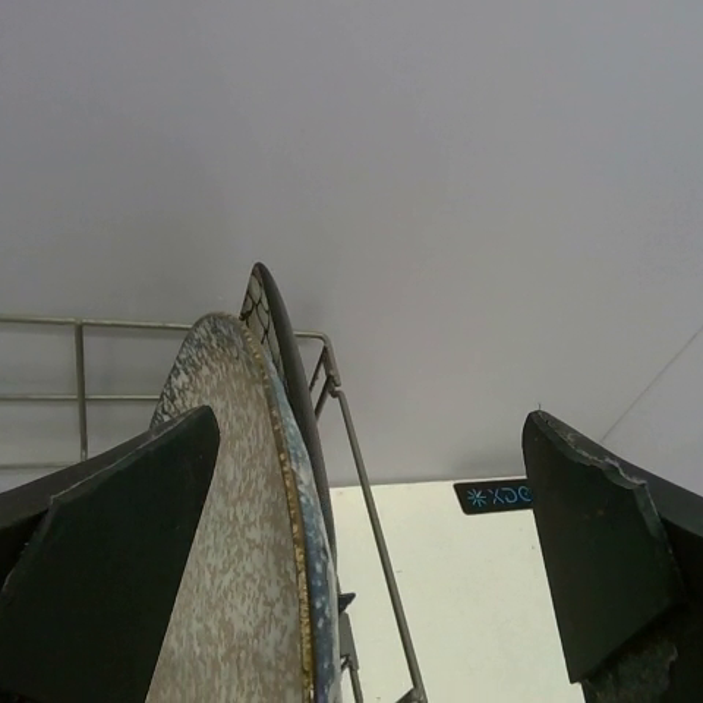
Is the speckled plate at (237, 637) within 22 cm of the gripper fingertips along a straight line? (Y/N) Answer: Y.
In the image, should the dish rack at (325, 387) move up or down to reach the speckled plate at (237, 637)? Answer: Down.
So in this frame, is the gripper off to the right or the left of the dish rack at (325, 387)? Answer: Right.
